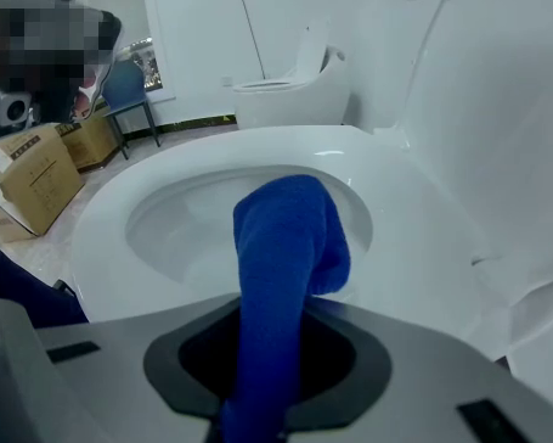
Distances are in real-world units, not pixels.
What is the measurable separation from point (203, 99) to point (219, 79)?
0.251 meters

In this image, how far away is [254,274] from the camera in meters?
0.084

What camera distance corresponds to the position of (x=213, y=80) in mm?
1355

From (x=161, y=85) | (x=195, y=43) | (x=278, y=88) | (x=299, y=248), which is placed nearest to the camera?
(x=299, y=248)

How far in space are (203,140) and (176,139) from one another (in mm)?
1568

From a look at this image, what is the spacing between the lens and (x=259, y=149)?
0.937ft

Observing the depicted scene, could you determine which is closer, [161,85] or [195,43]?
[195,43]

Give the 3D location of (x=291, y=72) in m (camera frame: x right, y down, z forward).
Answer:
(0.104, -0.967, 0.971)

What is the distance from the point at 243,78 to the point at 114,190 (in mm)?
1700

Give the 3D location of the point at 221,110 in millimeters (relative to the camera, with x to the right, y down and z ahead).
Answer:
(-539, -1095, 1567)

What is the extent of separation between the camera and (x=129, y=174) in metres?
0.230

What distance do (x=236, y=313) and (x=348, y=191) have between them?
222mm

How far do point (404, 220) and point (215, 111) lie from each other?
192.4 centimetres

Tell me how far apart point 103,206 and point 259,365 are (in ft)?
0.873

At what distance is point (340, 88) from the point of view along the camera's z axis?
0.783 meters

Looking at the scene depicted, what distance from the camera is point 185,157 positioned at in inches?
10.52

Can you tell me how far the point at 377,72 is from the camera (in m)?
0.721

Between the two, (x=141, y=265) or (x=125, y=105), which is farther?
(x=125, y=105)

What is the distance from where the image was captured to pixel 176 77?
128.5 cm

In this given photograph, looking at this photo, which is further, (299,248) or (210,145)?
(210,145)

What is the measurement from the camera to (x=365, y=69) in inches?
32.16

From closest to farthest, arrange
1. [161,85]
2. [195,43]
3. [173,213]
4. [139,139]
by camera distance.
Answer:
[173,213] < [195,43] < [161,85] < [139,139]

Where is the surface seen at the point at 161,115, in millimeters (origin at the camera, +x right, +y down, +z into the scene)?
(-1220, -1105, 1533)
